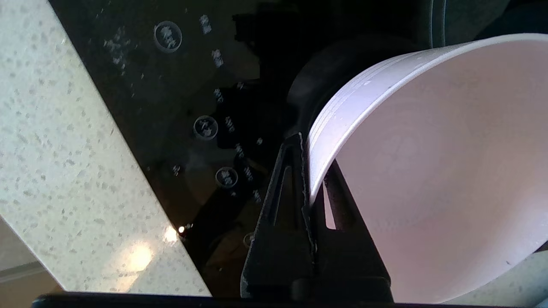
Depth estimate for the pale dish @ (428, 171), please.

0.185 m from the camera.

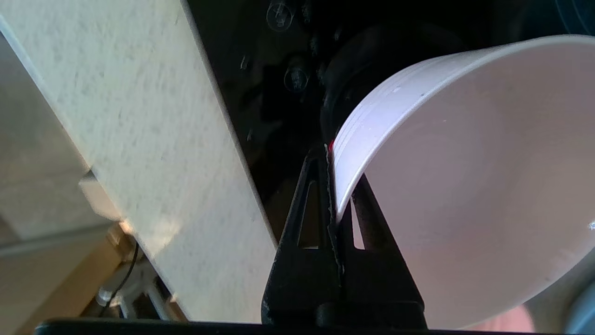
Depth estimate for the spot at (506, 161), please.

0.174 m from the camera.

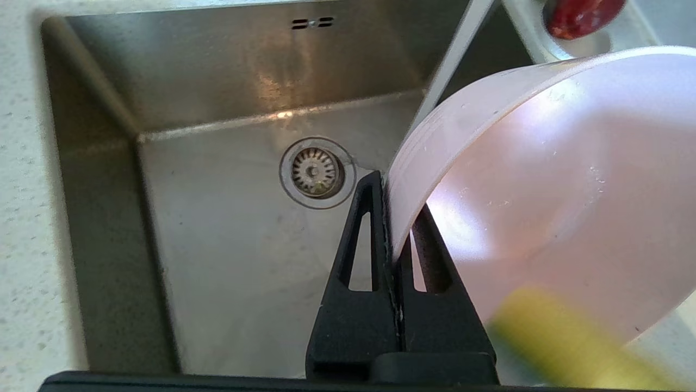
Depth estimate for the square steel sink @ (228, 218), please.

0.489 m from the camera.

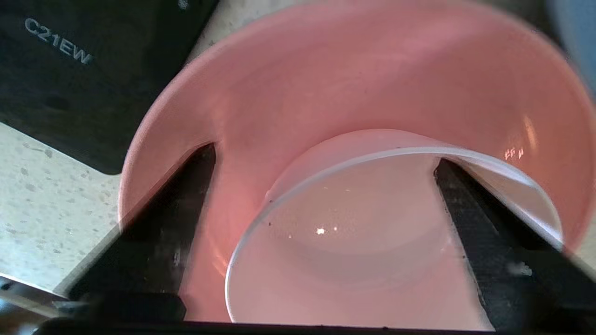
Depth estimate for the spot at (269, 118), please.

0.131 m from the camera.

